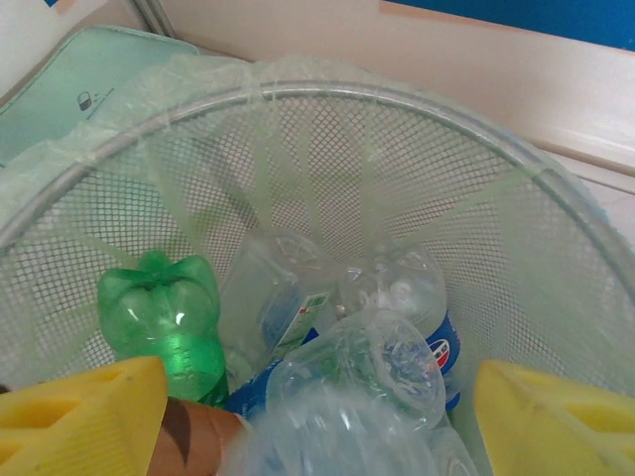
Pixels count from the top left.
Q1. What depth would a depth sensor at the camera report for the green bottle near 164,322? Tell me briefly.
A1. Somewhere near 189 millimeters.

Q2. How far does the green bottle near 164,322 sit from the spot at 102,334? Tell me briefly.
A2. Roughly 39 millimeters.

Q3. Estimate the distance between the camera and the spot at 570,182. Tell me briefly.
A3. Around 137 millimeters.

Q4. How far is the spot at 530,260 from me, looking through this camera? Tell me briefly.
A4. Maybe 162 millimeters.

